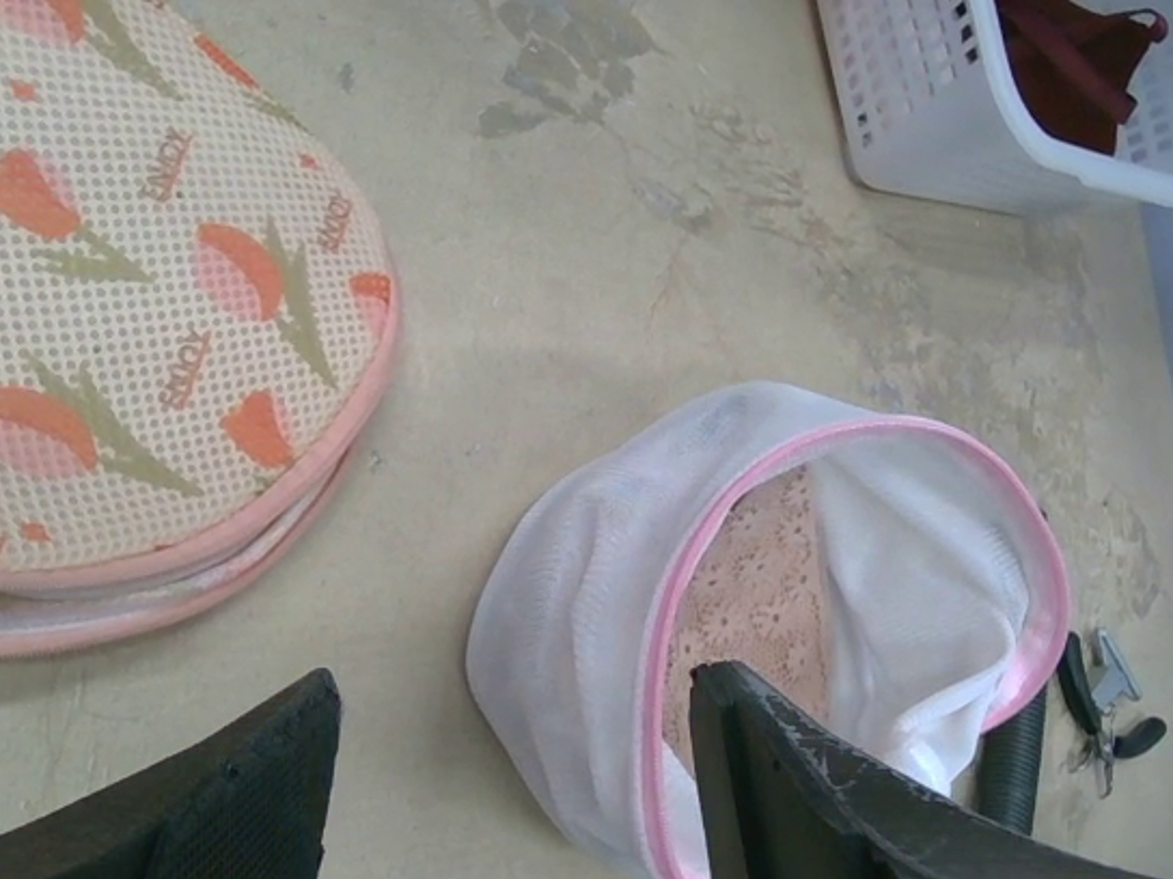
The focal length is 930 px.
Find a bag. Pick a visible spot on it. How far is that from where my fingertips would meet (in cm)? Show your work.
Where the fingertips would meet: at (530, 682), depth: about 14.8 cm
Bag: at (809, 515), depth: about 33.6 cm
Ahead = object depth - fingertip depth = 33.6 - 14.8 = 18.8 cm
Right of the fingertips: about 9.1 cm
Down from the fingertips: about -2.9 cm
Total distance = sqrt(ahead^2 + right^2 + down^2) = sqrt(18.8^2 + 9.1^2 + (-2.9)^2) = 21.1 cm
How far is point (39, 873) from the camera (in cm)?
7.0
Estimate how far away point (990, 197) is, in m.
0.504
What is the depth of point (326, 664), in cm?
28.4
